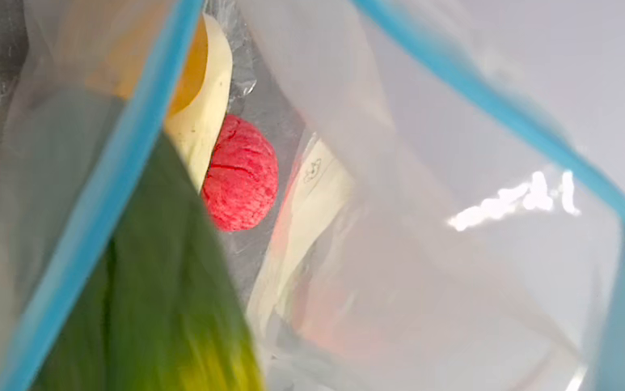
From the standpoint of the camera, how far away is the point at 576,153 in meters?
0.578

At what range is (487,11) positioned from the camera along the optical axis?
601 mm

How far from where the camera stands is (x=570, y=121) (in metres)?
0.587

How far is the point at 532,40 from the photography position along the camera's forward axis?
59.2 cm
